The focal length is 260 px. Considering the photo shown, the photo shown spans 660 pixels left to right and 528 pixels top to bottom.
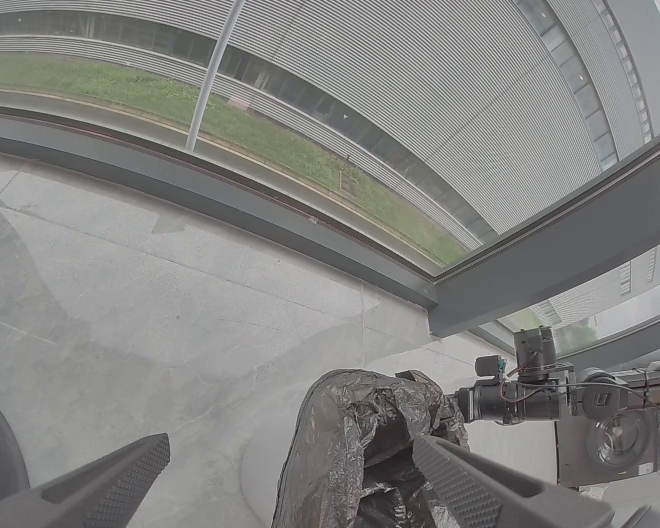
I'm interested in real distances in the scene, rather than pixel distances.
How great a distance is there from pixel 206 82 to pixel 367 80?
252 mm

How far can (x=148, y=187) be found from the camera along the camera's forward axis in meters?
0.403

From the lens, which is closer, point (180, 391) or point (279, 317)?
point (180, 391)

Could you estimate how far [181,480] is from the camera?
0.231 metres

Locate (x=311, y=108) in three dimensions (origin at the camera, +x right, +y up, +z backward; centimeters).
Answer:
(-2.4, 26.1, -41.0)

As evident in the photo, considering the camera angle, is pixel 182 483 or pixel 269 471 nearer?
pixel 182 483

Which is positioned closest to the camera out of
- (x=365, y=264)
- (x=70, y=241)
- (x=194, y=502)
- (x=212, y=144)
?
(x=194, y=502)

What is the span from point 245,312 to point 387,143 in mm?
394

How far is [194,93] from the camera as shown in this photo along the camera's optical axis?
1.198 feet

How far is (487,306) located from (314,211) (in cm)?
48.4

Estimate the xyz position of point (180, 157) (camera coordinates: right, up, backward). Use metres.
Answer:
(-0.281, 0.220, -0.446)

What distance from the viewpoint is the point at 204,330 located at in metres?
0.362

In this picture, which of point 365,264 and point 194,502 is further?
point 365,264

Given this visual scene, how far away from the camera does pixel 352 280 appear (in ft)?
2.050

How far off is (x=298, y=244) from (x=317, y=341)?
0.205 metres

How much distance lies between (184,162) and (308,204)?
0.270m

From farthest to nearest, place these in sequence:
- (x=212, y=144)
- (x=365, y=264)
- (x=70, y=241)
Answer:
(x=365, y=264), (x=212, y=144), (x=70, y=241)

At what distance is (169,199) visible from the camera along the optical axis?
1.410 feet

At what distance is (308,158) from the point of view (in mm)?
487

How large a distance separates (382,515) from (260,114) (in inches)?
24.01

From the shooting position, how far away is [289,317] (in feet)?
1.543

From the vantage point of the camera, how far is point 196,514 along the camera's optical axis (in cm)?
21.4

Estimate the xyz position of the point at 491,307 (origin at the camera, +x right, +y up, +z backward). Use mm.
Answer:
(408, -95, -604)
